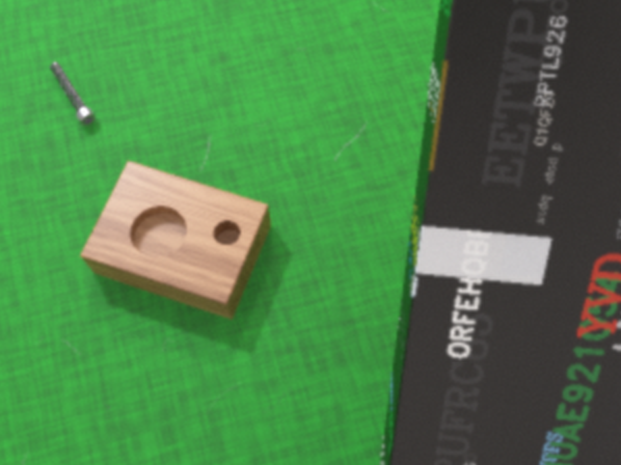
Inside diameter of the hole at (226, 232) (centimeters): 1.1
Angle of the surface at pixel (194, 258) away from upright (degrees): 90
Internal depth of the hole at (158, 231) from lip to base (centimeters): 0.7
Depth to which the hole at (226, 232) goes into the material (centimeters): 1.0
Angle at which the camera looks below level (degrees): 65
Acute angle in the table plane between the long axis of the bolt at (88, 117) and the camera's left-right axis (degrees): 58
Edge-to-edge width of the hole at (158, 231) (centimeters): 2.3
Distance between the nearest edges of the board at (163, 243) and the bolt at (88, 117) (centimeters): 3.9
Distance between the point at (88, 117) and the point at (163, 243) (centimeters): 8.1
